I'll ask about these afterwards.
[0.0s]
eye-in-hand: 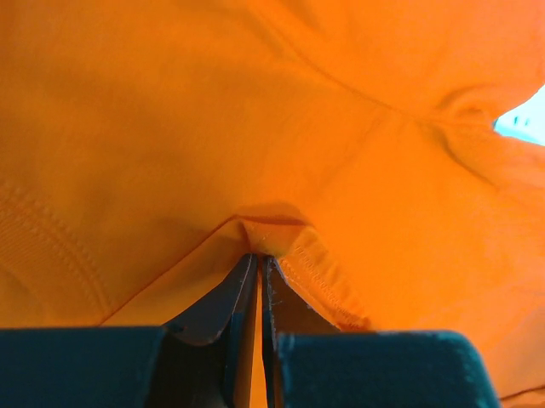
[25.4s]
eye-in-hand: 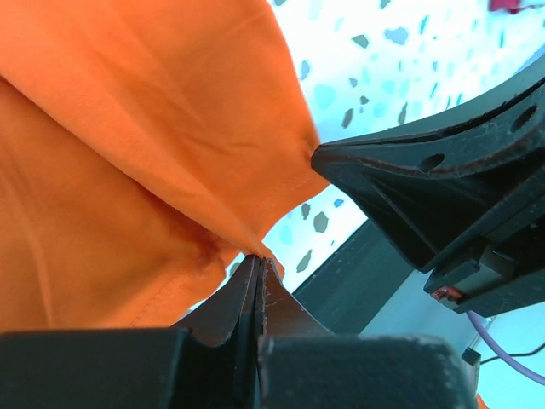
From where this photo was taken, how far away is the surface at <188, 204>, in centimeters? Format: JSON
{"estimate_cm": 13.4}
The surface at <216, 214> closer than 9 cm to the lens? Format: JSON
{"estimate": false}
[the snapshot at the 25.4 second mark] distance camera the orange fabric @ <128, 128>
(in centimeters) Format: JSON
{"estimate_cm": 12.6}
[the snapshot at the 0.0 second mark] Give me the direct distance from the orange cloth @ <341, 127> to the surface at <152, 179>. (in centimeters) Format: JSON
{"estimate_cm": 8.3}
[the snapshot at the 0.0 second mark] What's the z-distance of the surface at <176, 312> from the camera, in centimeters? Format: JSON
{"estimate_cm": 14.7}
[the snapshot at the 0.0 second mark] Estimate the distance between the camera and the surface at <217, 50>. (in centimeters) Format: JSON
{"estimate_cm": 11.5}
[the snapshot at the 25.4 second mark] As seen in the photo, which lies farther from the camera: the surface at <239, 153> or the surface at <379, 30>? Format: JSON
{"estimate": "surface at <379, 30>"}
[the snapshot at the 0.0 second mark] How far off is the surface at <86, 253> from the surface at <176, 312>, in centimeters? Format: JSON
{"estimate_cm": 4.7}
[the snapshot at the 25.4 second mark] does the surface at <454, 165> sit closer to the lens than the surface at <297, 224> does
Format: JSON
{"estimate": true}
